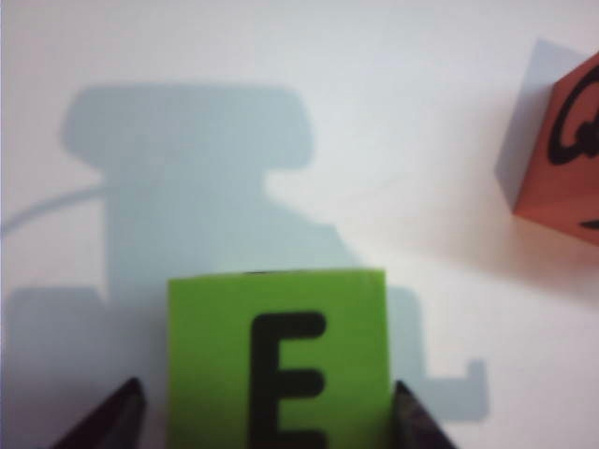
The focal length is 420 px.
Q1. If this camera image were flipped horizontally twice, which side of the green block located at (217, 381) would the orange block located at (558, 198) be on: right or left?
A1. right

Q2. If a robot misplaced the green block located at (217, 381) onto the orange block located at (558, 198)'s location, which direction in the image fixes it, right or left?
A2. left

